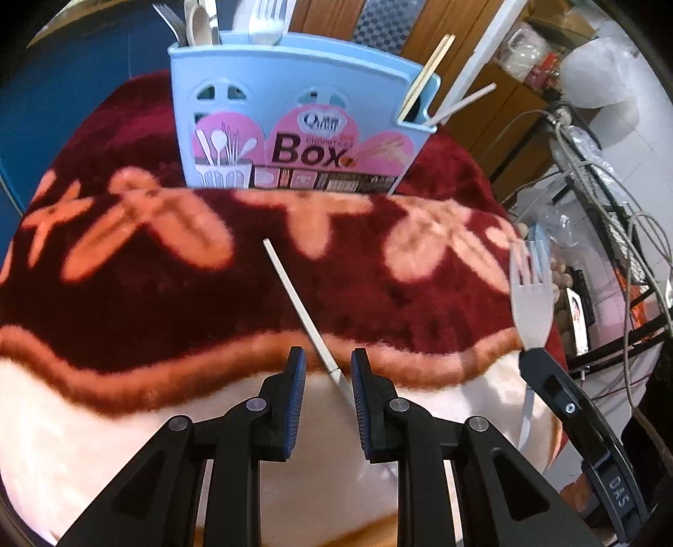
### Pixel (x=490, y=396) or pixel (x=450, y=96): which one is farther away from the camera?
Pixel (x=450, y=96) is deeper.

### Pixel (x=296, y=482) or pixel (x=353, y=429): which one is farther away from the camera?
Pixel (x=353, y=429) is deeper.

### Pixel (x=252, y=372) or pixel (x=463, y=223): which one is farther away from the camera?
Pixel (x=463, y=223) is deeper.

